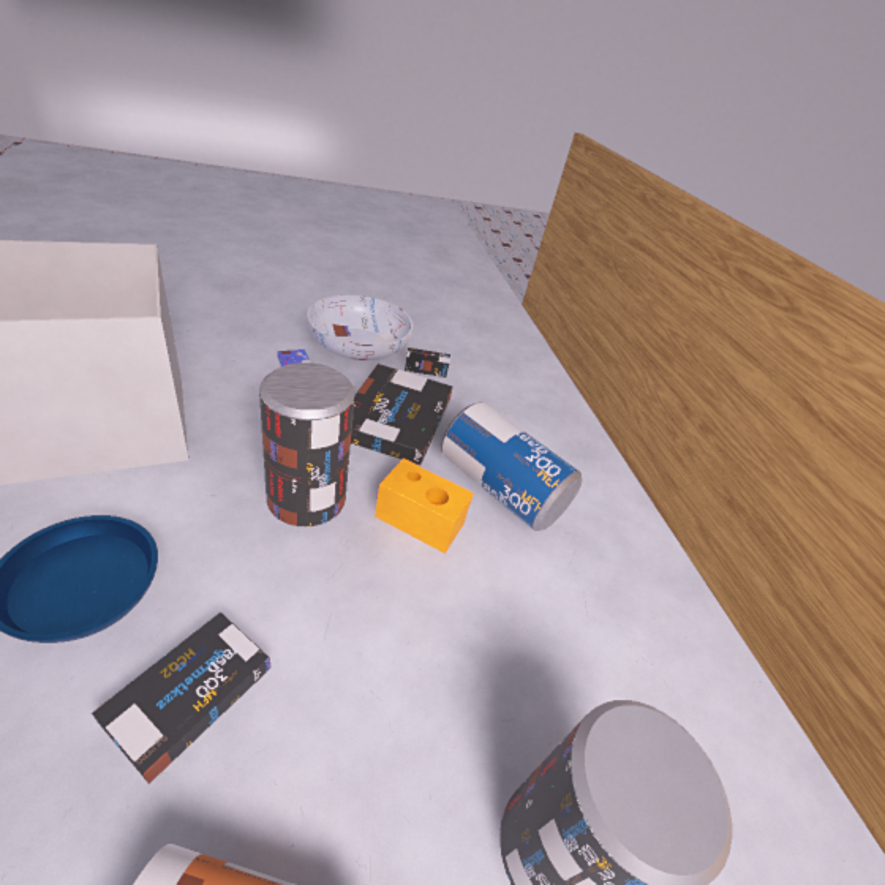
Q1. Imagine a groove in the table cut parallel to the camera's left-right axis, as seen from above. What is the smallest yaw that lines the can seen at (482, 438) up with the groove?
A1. 45°

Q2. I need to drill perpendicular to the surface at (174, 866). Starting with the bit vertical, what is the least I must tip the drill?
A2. 46°

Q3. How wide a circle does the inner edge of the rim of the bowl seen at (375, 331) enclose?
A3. 12.3 cm

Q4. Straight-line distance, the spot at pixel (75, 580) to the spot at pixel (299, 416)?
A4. 19.0 cm

